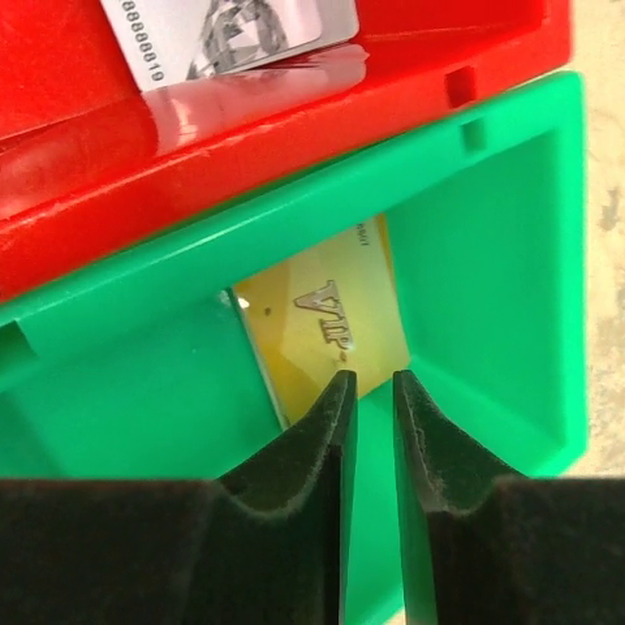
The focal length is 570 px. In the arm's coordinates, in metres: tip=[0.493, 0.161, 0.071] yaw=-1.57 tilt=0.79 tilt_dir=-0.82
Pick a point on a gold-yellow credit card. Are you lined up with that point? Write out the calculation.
Gold-yellow credit card: at (318, 302)
Spot straight below the gripper: (284, 321)
Offset right in the picture ≈ 0.013 m
Offset up in the picture ≈ 0.004 m
Picture right, in the arm's axes = (cos(yaw), sin(yaw)) = (cos(-1.57), sin(-1.57)) = (0.001, -1.000)
Picture up, in the arm's axes = (-sin(yaw), cos(yaw)) = (1.000, 0.001)
Move = offset right * picture right + offset up * picture up = 0.013 * (0.001, -1.000) + 0.004 * (1.000, 0.001) = (0.004, -0.013) m
Goal = tip + move = (0.493, 0.161) + (0.004, -0.013) = (0.497, 0.148) m
Length of the move = sqrt(0.004^2 + (-0.013)^2) = 0.014 m
Lined up (within 0.02 m)? 0.014 < 0.02, so yes
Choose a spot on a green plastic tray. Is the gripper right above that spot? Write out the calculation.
Green plastic tray: at (95, 380)
Spot straight below the gripper: (284, 321)
Offset right in the picture ≈ -0.058 m
Offset up in the picture ≈ -0.007 m
Picture right, in the arm's axes = (cos(yaw), sin(yaw)) = (cos(-1.57), sin(-1.57)) = (0.001, -1.000)
Picture up, in the arm's axes = (-sin(yaw), cos(yaw)) = (1.000, 0.001)
Move = offset right * picture right + offset up * picture up = -0.058 * (0.001, -1.000) + (-0.007) * (1.000, 0.001) = (-0.007, 0.058) m
Goal = tip + move = (0.493, 0.161) + (-0.007, 0.058) = (0.486, 0.219) m
Length of the move = sqrt((-0.007)^2 + 0.058^2) = 0.058 m
Lined up (within 0.02 m)? 0.058 >= 0.02, so no
